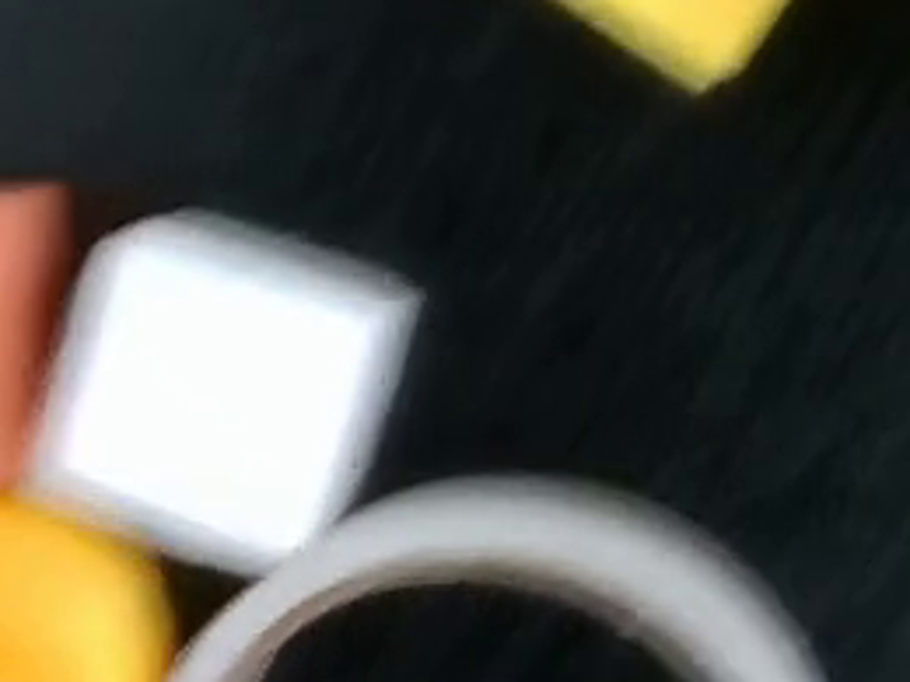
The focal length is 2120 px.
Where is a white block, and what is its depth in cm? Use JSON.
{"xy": [225, 368], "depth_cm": 27.8}
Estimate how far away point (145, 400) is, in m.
0.279
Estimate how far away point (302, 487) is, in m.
0.277
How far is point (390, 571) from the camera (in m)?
0.281
